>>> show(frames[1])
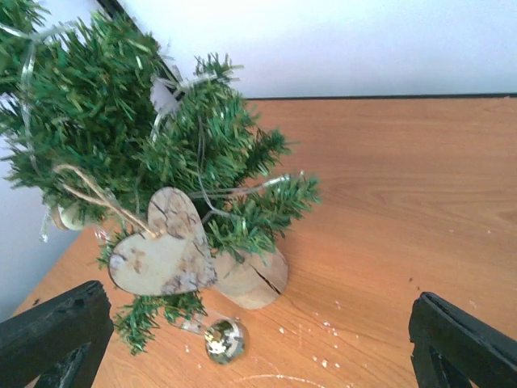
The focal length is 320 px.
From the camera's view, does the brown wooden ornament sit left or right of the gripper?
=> left
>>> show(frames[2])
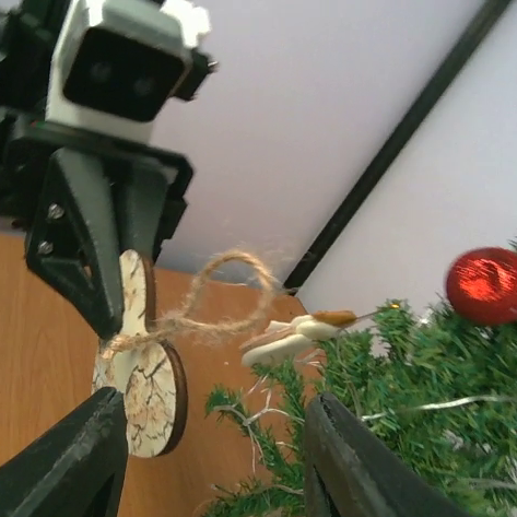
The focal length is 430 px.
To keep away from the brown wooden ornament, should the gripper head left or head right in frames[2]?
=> right
